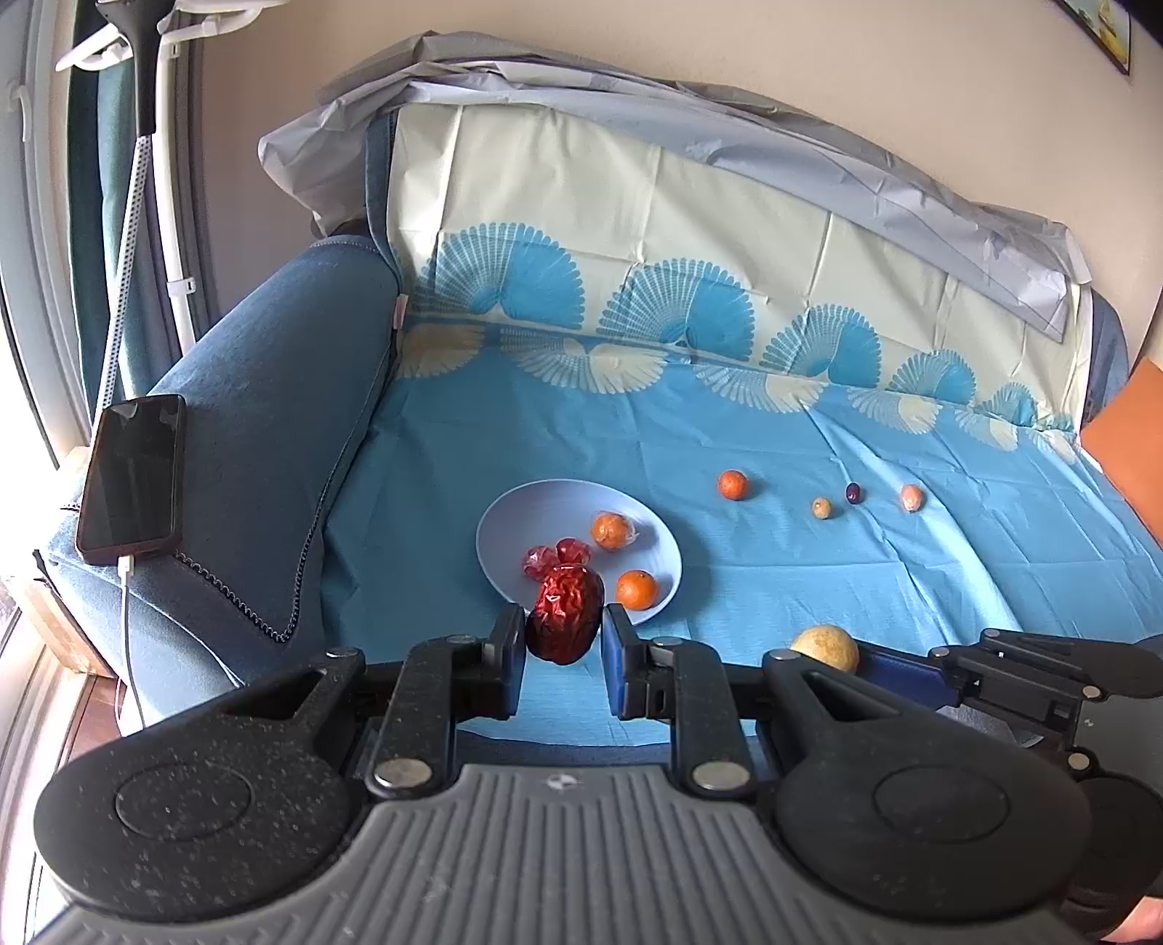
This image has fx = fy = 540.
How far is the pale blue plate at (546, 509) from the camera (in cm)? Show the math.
Actual size ≈ 19.9 cm
Edge pixels: (476, 534), (681, 562)
Apparent size = √((681 − 476)² + (562 − 534)²) = 207 px
Distance from the camera = focal length × actual size / apparent size = 540 × 19.9 / 207 = 51.9 cm
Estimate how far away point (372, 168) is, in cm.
67.7
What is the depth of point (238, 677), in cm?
29.8
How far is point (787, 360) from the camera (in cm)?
89.2
